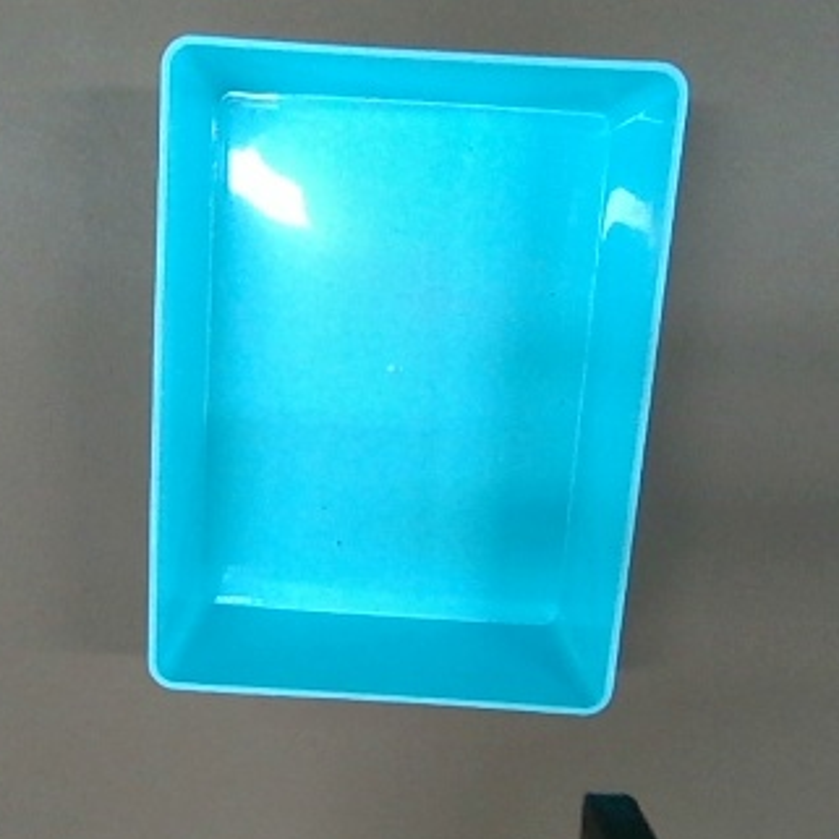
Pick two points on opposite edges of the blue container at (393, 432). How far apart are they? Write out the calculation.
Actual size ≈ 32.1 cm
Opposite edges: (389, 702), (427, 52)
Size in pixels = √((427 - 389)² + (702 - 52)²) = 651 px
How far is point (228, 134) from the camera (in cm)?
56.5
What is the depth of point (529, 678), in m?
0.553
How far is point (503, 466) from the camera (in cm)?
60.2
